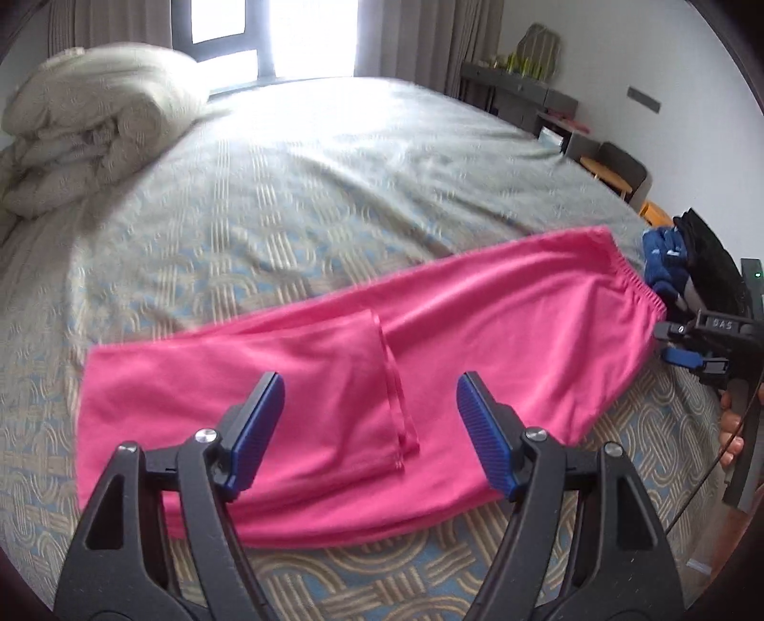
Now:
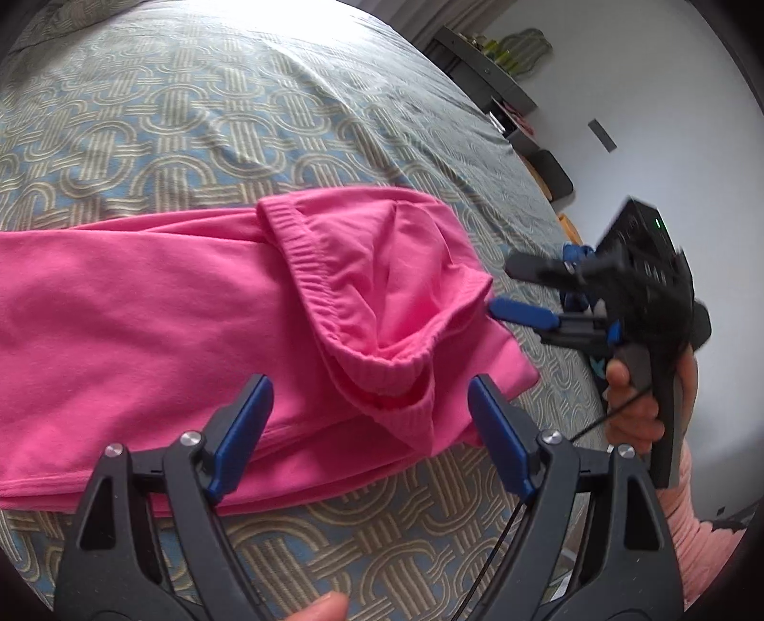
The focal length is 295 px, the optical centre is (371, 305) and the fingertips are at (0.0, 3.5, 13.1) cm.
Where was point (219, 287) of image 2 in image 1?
[252, 375]
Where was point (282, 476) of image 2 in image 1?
[305, 520]
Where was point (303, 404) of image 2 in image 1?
[327, 458]
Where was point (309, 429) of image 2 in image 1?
[331, 481]
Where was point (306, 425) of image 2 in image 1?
[329, 477]
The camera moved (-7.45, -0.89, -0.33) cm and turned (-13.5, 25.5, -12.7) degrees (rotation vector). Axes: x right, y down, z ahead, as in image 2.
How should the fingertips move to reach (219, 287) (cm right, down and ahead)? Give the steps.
Match in image 1: (252, 375)
Lens distortion: large, but it has little effect on this depth
Without the rotation = (252, 375) rotated by (13.5, -25.5, 12.7) degrees = (45, 261)
Parallax in x = 45 - 219 = -174 px
Pixels from centre = 45 - 371 = -326 px
Depth = (focal length * move right - pixels from centre * move ahead) / parallax = (295 * (-7.45) - (-326) * (-0.33)) / (-174) = (-2197.75 - 107.58) / (-174) = -2305.33 / (-174) = 13.2 cm
Right of the camera: about -7.5 cm
Down from the camera: about -0.9 cm
From the fingertips = (right, down, depth) - fingertips = (-7.5, -0.9, 13.2) - (0.0, 3.5, 13.1) = (-7.5, -4.4, 0.1) cm
Between the fingers? no
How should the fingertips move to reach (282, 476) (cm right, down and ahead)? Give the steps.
Match in image 1: (305, 520)
Lens distortion: too large to triangulate
Estimated depth: about 11.7 cm
Right of the camera: about -4.1 cm
Down from the camera: about 8.0 cm
From the fingertips = (right, down, depth) - fingertips = (-4.1, 8.0, 11.7) - (0.0, 3.5, 13.1) = (-4.1, 4.5, -1.4) cm
Between the fingers? no
